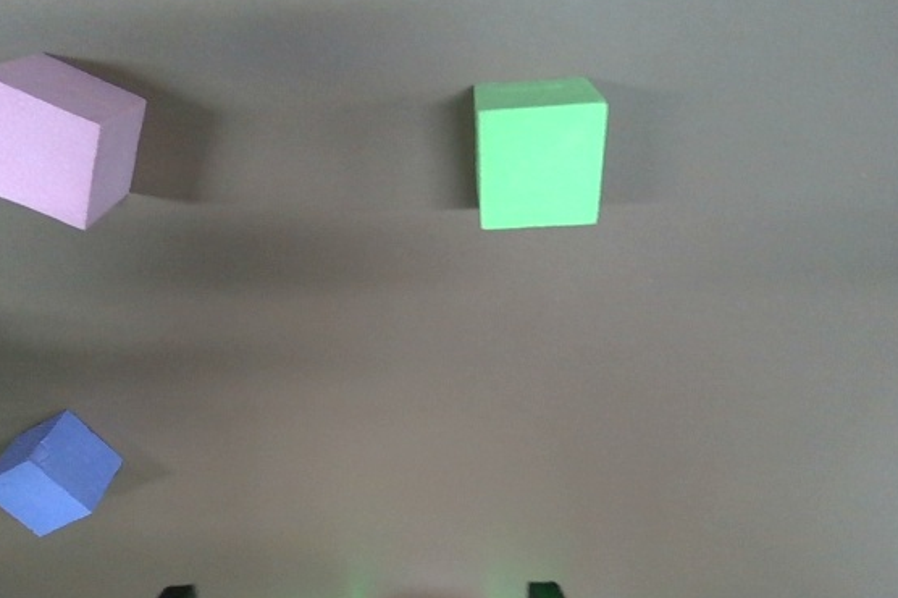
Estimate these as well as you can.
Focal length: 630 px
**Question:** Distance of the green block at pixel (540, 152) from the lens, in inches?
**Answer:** 11.9

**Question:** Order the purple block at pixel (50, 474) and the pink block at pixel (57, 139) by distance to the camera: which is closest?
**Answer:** pink block

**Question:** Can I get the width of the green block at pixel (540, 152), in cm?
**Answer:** 6.2

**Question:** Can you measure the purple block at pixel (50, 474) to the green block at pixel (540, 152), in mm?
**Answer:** 398

